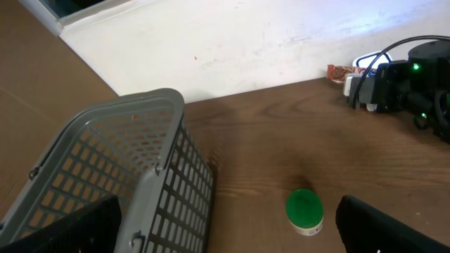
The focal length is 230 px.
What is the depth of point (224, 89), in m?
0.759
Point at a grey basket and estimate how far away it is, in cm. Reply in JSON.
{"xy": [122, 153], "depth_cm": 57.9}
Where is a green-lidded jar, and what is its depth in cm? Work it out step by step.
Position in the image: (304, 204)
Edges: (286, 212), (323, 212)
Apparent size = 323 - 286 = 37 px
Actual size ~ 6.4 cm
Distance from the camera = focal length * actual size / apparent size = 230 * 6.4 / 37 = 39.8 cm
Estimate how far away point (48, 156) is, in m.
0.435
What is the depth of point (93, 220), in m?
0.079
